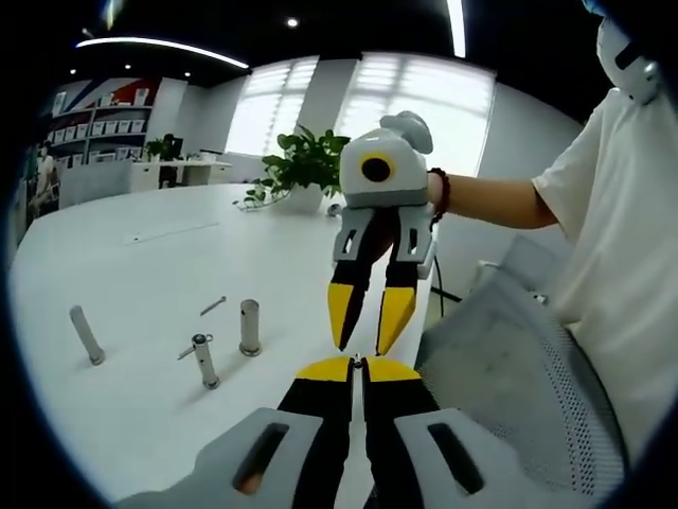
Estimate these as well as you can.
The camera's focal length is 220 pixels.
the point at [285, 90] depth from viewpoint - 2646 millimeters.
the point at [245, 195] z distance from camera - 940 millimeters.
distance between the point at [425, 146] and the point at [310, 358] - 249 millimeters.
